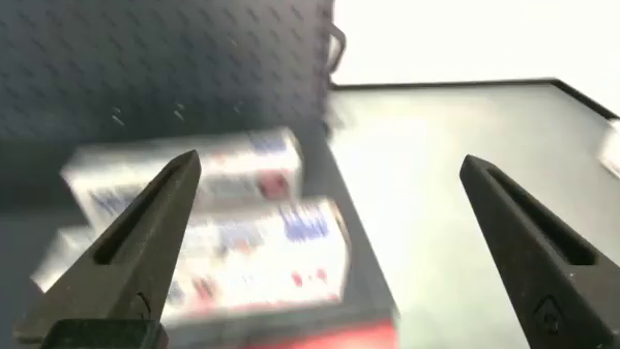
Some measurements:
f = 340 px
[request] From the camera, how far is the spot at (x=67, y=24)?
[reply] ~360 millimeters
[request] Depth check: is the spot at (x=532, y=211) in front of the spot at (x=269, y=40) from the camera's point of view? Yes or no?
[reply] yes
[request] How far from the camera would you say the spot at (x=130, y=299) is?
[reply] ~72 millimeters
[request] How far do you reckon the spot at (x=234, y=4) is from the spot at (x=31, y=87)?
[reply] ~257 millimeters
